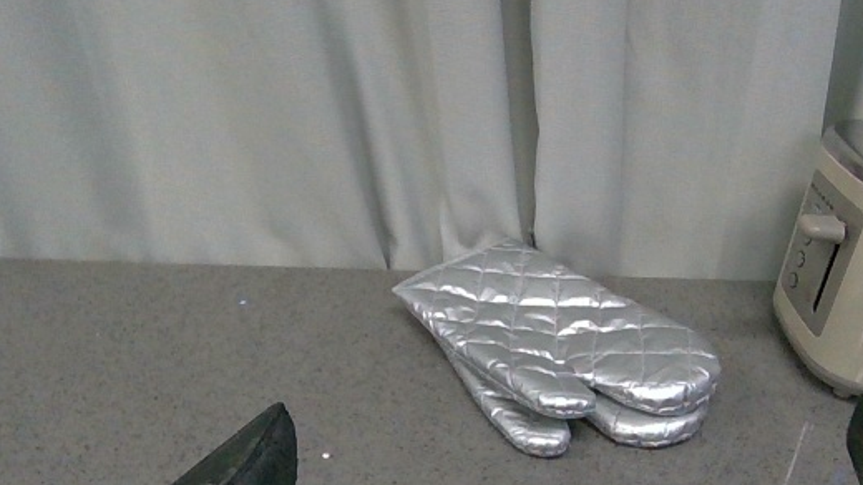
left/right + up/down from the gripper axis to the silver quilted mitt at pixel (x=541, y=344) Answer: 2.3 cm to the right, then 23.8 cm down
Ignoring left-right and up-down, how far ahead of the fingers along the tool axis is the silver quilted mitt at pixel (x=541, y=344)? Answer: 37.2 cm
